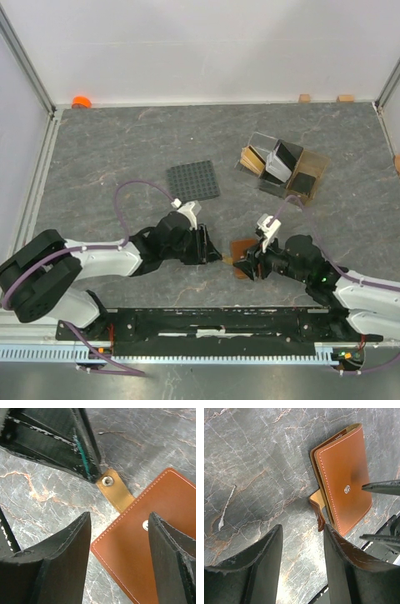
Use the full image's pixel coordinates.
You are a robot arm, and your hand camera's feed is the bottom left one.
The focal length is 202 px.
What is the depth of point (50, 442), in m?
0.153
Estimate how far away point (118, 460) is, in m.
0.218
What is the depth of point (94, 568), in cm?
19.2
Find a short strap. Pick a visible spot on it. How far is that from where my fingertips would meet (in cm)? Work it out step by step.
Where the fingertips would meet: at (119, 515), depth: about 15.0 cm
Short strap: at (114, 491), depth: about 18.7 cm
Forward = object depth - fingertip depth = 18.7 - 15.0 = 3.7 cm
Right of the fingertips: about -0.5 cm
Down from the fingertips: about -1.8 cm
Total distance = sqrt(forward^2 + right^2 + down^2) = sqrt(3.7^2 + (-0.5)^2 + (-1.8)^2) = 4.1 cm
